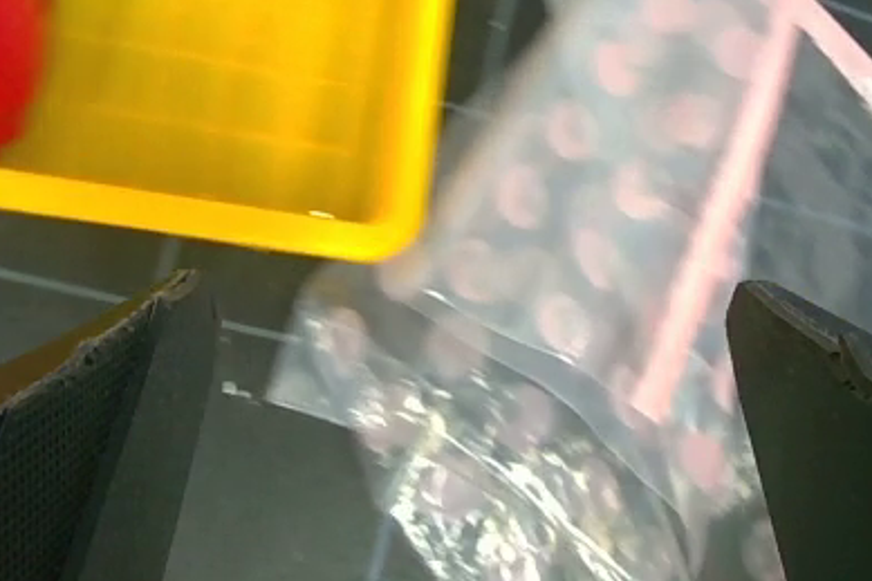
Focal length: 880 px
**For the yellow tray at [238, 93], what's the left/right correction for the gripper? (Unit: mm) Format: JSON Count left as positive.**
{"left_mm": 94}

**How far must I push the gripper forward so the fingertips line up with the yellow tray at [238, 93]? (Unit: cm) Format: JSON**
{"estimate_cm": 17.0}

